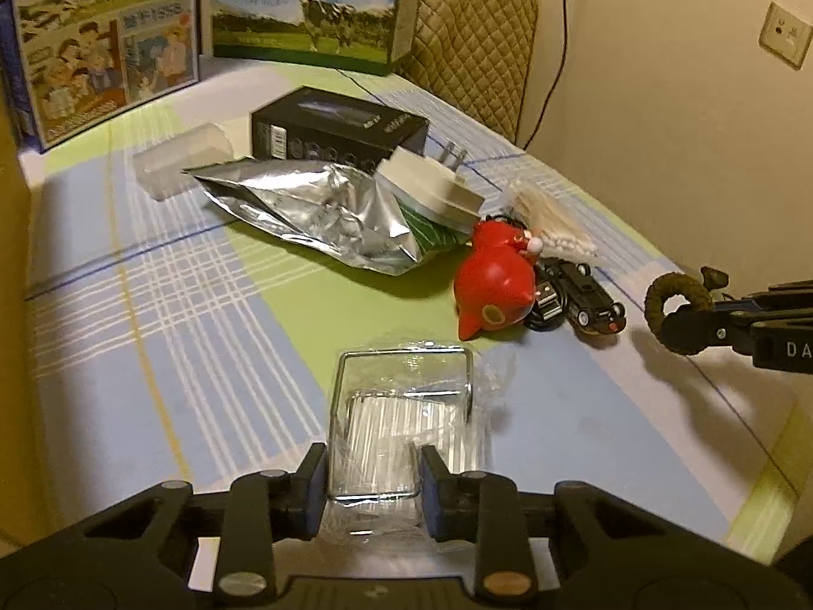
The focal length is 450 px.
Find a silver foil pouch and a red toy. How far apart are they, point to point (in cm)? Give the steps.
Silver foil pouch: pixel (328, 208), depth ≈ 26.8 cm
Red toy: pixel (497, 279), depth ≈ 22.4 cm
Gap across the image ≈ 10.4 cm
Depth gap = 26.8 - 22.4 = 4.4 cm
Distance = √(gap across the image² + depth gap²) = √(10.4² + 4.4²) = 11.3 cm
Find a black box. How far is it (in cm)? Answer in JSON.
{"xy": [312, 123], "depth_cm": 31.4}
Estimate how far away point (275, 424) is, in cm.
20.5
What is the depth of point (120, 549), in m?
0.06
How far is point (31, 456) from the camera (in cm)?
16.3
